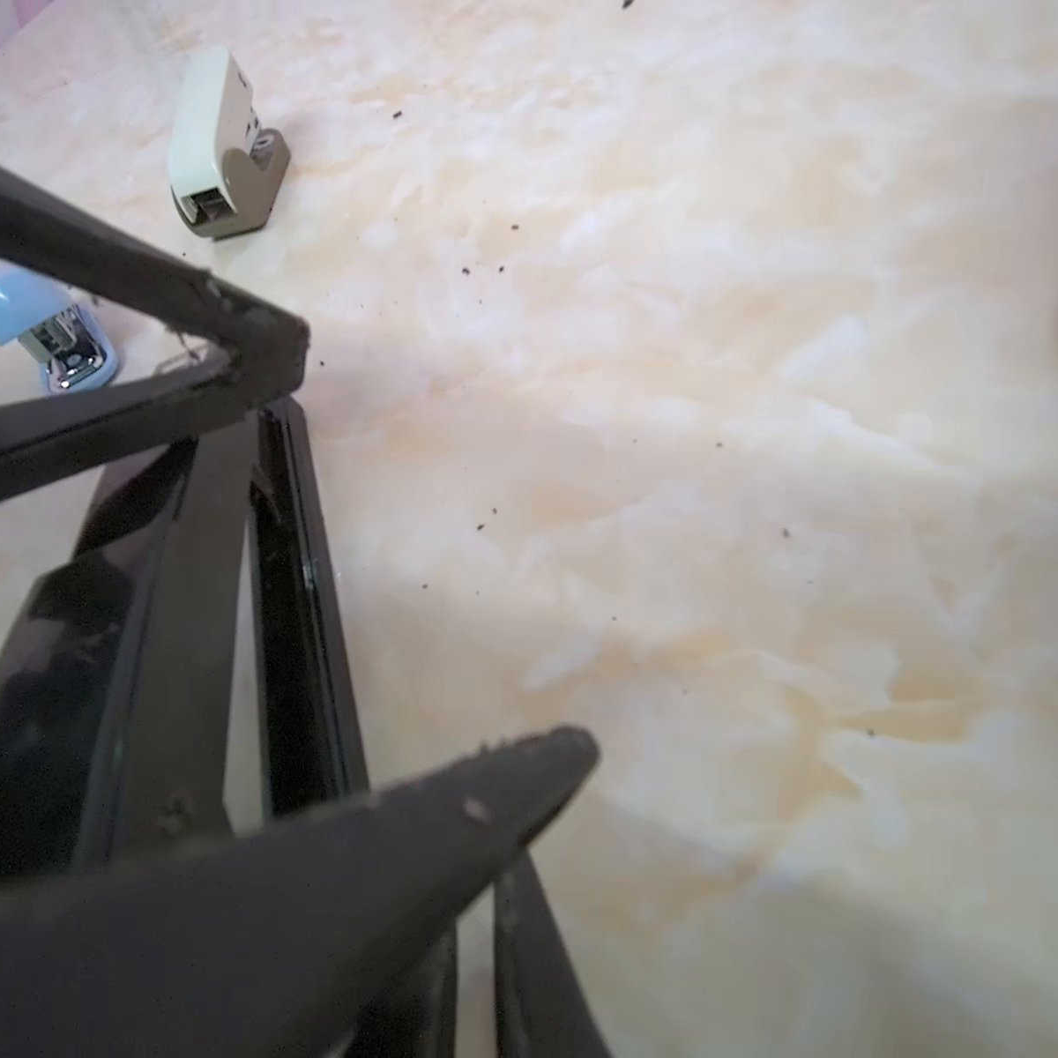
1. Does the small cream stapler at (231, 156) have a width larger than 0.9 inches? Return a boolean.
True
